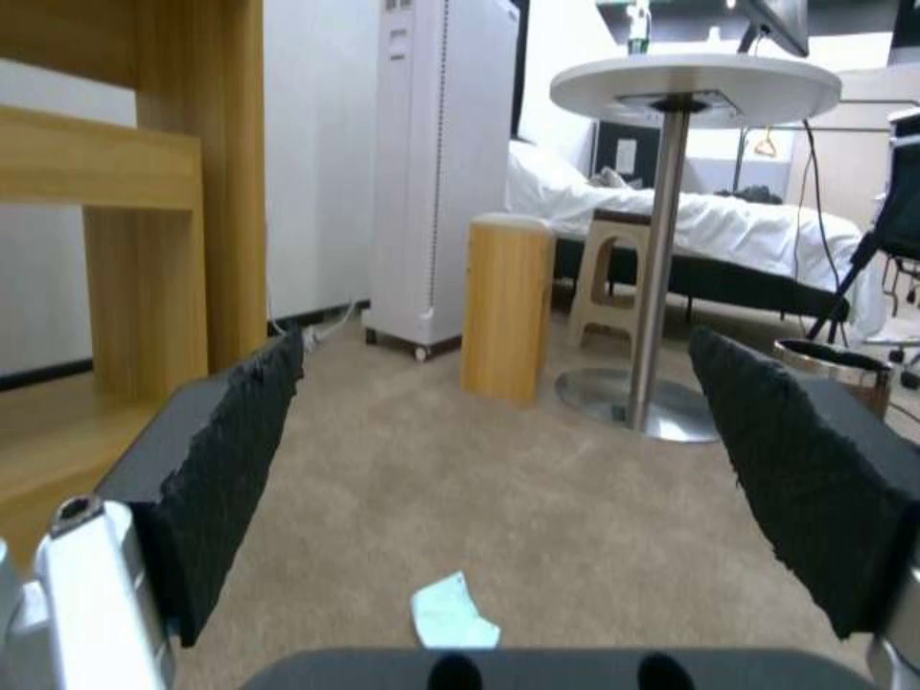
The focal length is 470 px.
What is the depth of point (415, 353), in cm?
177.4
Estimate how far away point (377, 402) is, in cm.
132.3
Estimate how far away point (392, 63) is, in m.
1.58
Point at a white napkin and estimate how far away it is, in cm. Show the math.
Location: (448, 621)
Edge pixels: (419, 637), (476, 608)
Size in the image = √((476 − 419)² + (637 − 608)²) = 64 px
Physical size ≈ 8.5 cm
Distance = focal length × physical size / size in the image = 470 × 8.5 / 64 = 62.4 cm
